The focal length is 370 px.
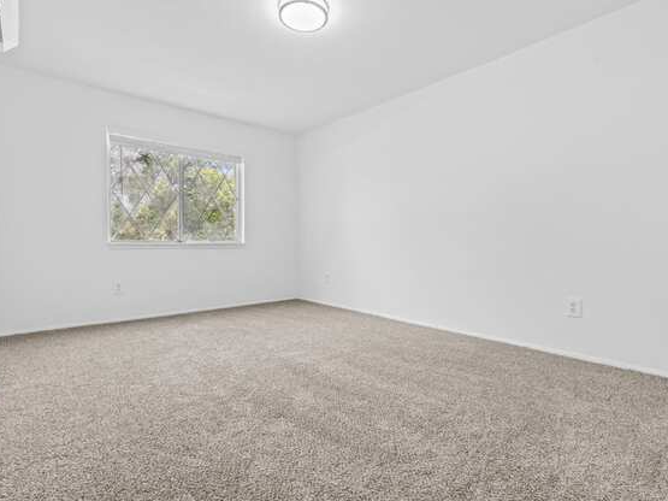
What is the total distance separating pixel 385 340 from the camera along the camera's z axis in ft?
9.54

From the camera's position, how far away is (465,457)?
4.27 feet

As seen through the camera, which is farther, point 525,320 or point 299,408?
point 525,320

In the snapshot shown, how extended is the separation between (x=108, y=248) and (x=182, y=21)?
2153 mm

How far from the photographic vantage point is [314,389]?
1929 millimetres

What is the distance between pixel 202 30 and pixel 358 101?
167 centimetres

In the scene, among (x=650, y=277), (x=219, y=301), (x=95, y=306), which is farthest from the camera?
(x=219, y=301)

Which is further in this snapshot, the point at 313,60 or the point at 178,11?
the point at 313,60

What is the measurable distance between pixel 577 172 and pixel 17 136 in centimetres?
420

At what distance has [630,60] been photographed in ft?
7.17

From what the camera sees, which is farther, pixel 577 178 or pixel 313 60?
pixel 313 60

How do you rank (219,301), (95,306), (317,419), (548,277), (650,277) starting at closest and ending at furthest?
(317,419) → (650,277) → (548,277) → (95,306) → (219,301)

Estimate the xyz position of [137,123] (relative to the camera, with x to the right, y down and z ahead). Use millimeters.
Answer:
(-1896, -1229, 3652)

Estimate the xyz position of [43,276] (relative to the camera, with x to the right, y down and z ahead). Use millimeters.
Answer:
(-2429, 216, 3175)

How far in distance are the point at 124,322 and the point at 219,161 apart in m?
1.96

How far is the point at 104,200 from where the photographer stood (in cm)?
348

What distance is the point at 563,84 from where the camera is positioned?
97.2 inches

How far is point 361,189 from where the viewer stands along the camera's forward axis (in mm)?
4023

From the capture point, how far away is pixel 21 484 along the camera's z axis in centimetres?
116

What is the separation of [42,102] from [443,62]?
3297mm

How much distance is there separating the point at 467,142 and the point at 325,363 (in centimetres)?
208

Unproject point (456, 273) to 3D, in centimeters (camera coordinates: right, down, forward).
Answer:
(103, 20, 314)

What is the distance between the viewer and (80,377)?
210cm
